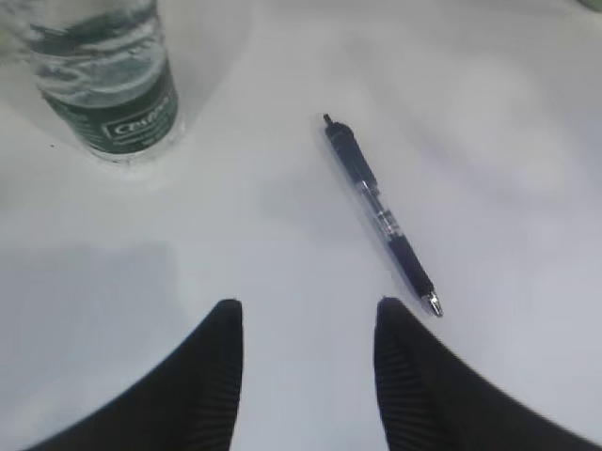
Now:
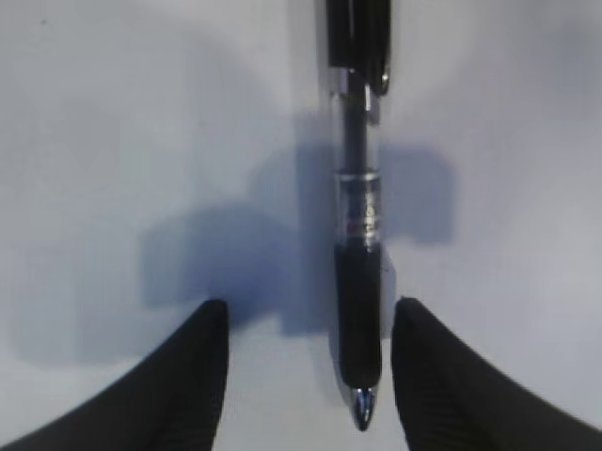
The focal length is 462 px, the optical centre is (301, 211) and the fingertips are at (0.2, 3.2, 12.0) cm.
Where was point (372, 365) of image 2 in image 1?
[426, 282]
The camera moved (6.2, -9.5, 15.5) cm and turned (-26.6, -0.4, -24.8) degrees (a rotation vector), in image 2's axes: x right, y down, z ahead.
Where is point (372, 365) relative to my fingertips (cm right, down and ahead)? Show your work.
Same point in image 1: (426, 282)
Lens distortion: small
Without the rotation = (426, 282) rotated by (26.6, 0.4, 24.8) degrees = (436, 118)
Shift in y = 118 − 365 = -247 px
Pixels from centre = 118 − 211 = -93 px
Depth = (focal length × move down − pixels from centre × move ahead) / shift = (462 × (-9.5) − (-93) × 15.5) / (-247) = (-4389 − (-1441.5)) / (-247) = -2947.5 / (-247) = 11.9 cm
Right of the camera = (x − centre x) × depth / focal length = (372 − 301) × 11.9 / 462 = 1.8 cm
Down from the camera = (y − centre y) × depth / focal length = (365 − 211) × 11.9 / 462 = 4.0 cm
Offset = (right, down, depth) − fingertips = (1.8, 4.0, 11.9) − (0.2, 3.2, 12.0) = (1.6, 0.8, -0.1) cm
Between the fingers? yes
